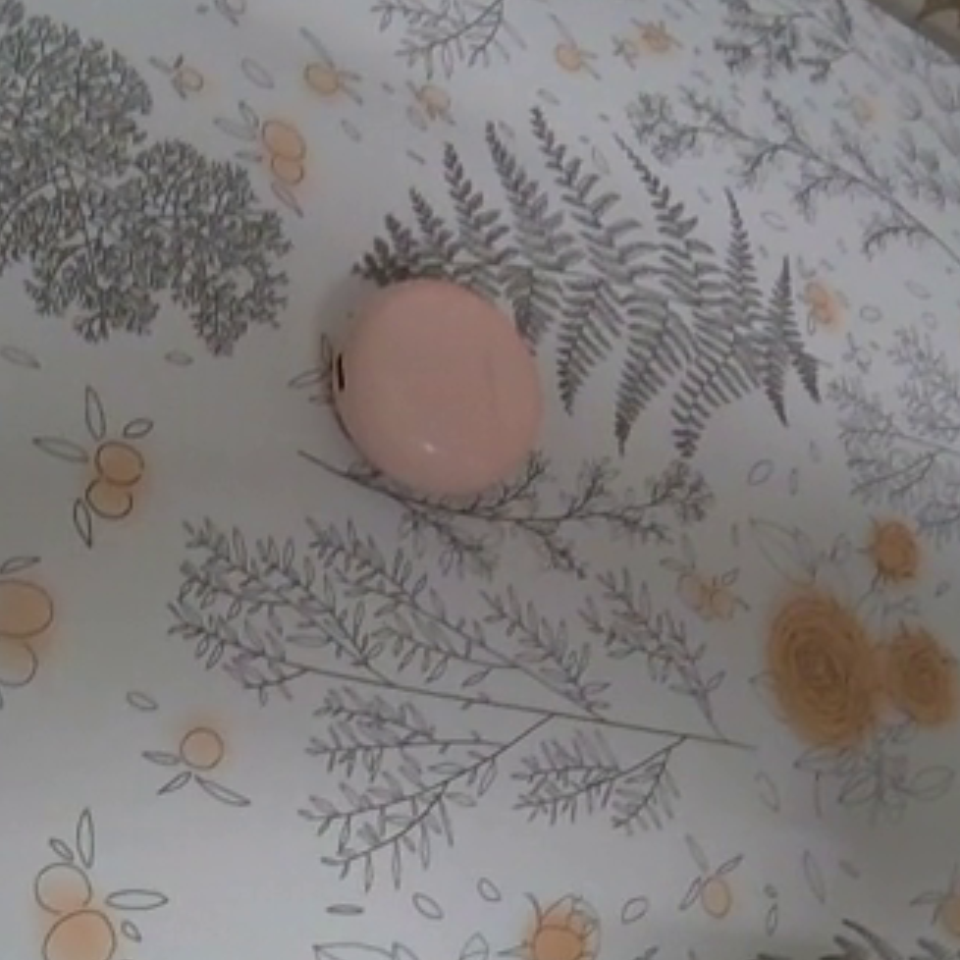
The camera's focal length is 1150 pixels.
The breadth of the pale pink rounded plastic shell is about 5.0 cm.
The image puts the pale pink rounded plastic shell at a depth of 24.6 cm.
